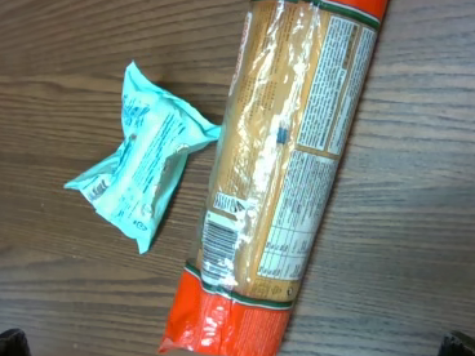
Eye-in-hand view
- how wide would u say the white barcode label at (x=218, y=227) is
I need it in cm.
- Something like 2cm.
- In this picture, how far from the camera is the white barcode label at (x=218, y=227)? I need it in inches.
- The white barcode label at (x=218, y=227) sits about 10in away.
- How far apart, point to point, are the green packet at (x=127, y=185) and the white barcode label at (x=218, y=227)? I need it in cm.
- My estimate is 9cm.
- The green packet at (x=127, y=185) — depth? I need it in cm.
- About 31cm from the camera.
